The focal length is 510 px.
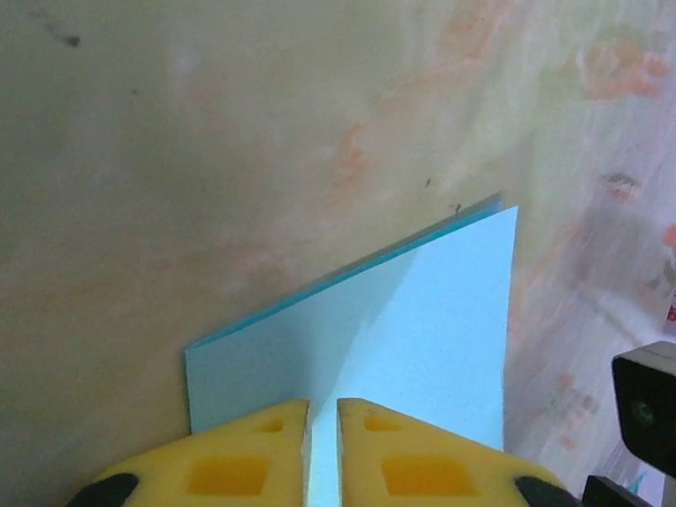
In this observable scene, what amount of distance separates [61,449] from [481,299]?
4.41 inches

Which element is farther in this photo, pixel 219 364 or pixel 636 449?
pixel 636 449

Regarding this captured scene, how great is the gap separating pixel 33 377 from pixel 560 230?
176 millimetres

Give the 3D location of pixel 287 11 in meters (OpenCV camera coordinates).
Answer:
(-0.007, -0.033, 0.067)

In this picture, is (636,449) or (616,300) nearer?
(636,449)

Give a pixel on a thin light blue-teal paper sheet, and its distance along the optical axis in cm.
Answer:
(408, 336), 11.9 cm

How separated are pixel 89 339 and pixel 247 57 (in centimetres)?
4.0

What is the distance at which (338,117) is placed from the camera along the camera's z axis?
0.267 feet

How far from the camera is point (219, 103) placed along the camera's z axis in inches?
2.51

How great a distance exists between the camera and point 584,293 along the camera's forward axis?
242mm

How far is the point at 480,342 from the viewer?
0.508 feet

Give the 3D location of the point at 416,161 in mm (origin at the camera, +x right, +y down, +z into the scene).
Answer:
(16, -18, 102)

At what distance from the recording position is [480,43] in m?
0.108

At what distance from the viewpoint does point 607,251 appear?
0.839ft

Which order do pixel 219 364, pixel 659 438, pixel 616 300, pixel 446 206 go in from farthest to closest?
pixel 616 300 → pixel 659 438 → pixel 446 206 → pixel 219 364

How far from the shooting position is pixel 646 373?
0.637ft

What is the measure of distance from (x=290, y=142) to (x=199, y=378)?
0.037 metres

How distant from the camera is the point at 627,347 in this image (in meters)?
0.399
